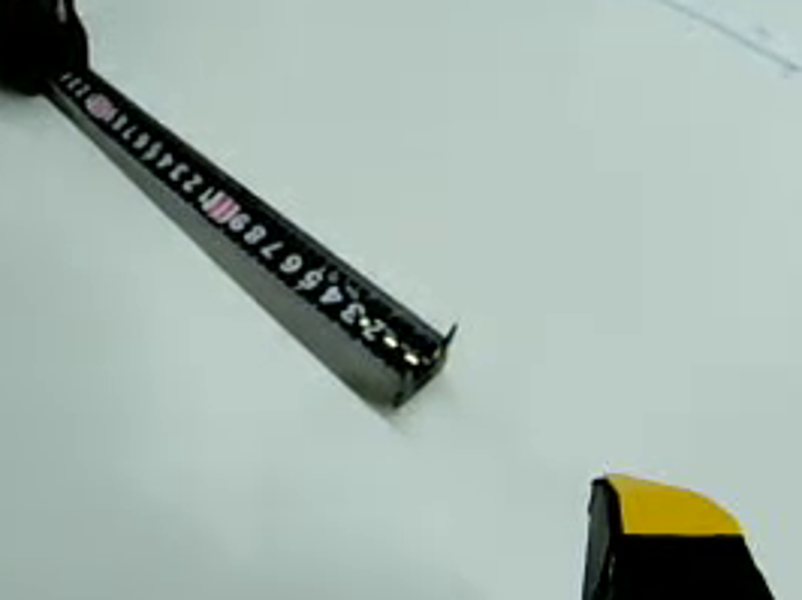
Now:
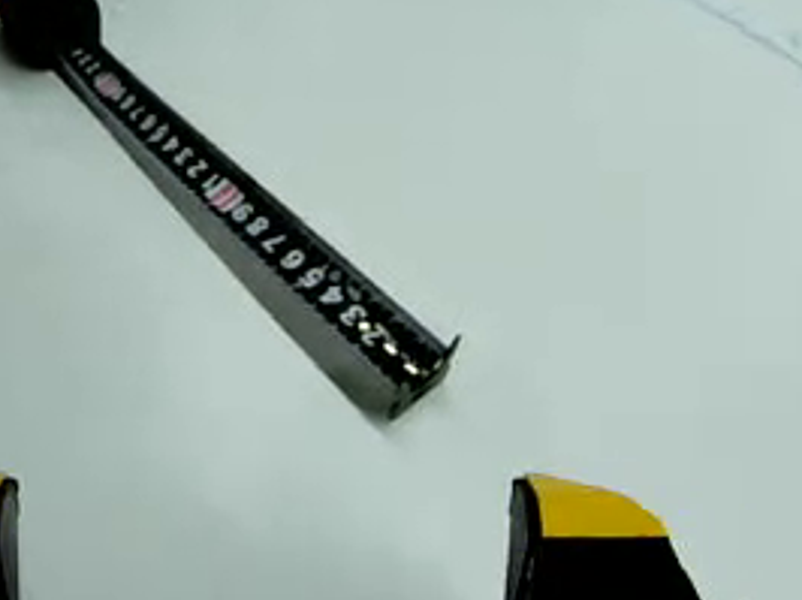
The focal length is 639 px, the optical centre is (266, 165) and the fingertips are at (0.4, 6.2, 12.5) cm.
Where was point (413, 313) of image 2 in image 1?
[410, 307]
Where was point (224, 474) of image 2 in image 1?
[221, 476]
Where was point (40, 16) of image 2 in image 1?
[28, 42]
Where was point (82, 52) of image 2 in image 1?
[72, 76]
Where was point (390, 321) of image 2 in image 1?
[389, 316]
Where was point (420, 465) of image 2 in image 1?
[428, 455]
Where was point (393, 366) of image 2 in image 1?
[395, 358]
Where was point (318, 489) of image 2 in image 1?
[332, 482]
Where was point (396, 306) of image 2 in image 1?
[394, 301]
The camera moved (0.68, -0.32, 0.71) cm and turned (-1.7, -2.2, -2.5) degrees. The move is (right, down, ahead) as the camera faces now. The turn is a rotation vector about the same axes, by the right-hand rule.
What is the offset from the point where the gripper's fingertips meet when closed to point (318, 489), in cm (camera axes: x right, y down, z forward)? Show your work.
In image 1: (332, 482)
Lens distortion: noticeable, but triangulation still works here
Corrected for the turn = (332, 482) rotated by (1.7, 2.2, 2.5) degrees = (342, 463)
Shift in y = 463 - 489 = -26 px
Pixels from centre = 463 - 165 = 298 px
Depth = (focal length × move down - pixels from centre × move ahead) / shift = (639 × (-0.32) - 298 × 0.71) / (-26) = (-204.48 - 211.58) / (-26) = -416.06 / (-26) = 16.0 cm
Right of the camera ≈ 1.4 cm
Down from the camera ≈ 8.9 cm
From the fingertips = (right, down, depth) - fingertips = (1.4, 8.9, 16.0) - (0.4, 6.2, 12.5) = (1.0, 2.7, 3.5) cm
If I closed now, would that point be between the fingertips? no
